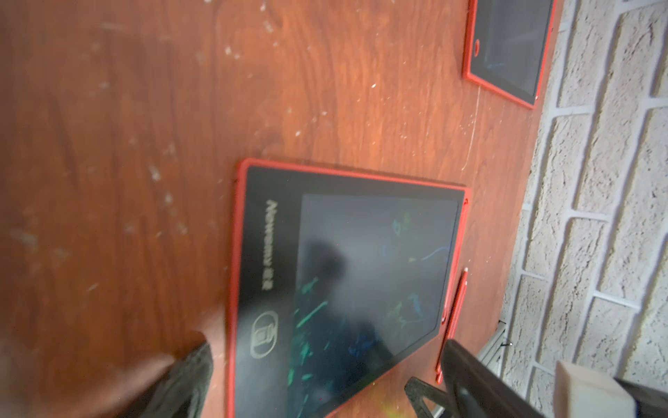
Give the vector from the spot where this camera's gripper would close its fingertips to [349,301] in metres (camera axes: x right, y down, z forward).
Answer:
(0.012, -0.002, 0.045)

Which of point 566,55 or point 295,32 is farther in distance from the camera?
point 566,55

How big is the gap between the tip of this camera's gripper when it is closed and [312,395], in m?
0.06

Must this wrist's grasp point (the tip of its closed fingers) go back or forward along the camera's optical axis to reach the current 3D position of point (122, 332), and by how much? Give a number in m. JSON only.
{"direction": "back", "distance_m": 0.018}

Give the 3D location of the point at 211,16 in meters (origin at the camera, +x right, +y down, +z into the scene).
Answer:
(-0.039, -0.062, 0.078)

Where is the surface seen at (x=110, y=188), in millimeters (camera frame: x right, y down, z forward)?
(-65, -7, 69)

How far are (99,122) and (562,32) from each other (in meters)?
0.55

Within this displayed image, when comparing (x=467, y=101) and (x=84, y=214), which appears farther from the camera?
(x=467, y=101)

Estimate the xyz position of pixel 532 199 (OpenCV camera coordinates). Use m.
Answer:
(0.344, -0.025, 0.395)

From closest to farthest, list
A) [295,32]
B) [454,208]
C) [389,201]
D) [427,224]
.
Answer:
1. [295,32]
2. [389,201]
3. [427,224]
4. [454,208]

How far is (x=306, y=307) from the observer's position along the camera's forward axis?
0.12m

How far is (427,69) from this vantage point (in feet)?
0.51

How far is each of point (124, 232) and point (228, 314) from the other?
0.05m

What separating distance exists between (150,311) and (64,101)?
63mm

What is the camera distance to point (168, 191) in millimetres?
78

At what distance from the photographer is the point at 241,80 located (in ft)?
0.28

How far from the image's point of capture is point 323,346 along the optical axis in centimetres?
13.4

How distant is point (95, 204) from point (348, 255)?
10.5cm

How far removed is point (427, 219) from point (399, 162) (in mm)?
56

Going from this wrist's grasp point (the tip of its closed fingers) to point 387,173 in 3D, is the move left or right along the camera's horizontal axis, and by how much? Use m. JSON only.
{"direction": "right", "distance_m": 0.036}

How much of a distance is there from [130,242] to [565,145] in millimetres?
520

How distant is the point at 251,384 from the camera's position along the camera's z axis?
0.358ft

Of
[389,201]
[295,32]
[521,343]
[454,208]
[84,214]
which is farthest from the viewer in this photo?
[521,343]

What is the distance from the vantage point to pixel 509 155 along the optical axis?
0.957 feet

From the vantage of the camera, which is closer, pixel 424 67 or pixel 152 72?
pixel 152 72

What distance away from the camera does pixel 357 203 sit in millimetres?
132

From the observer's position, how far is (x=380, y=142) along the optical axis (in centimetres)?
13.8
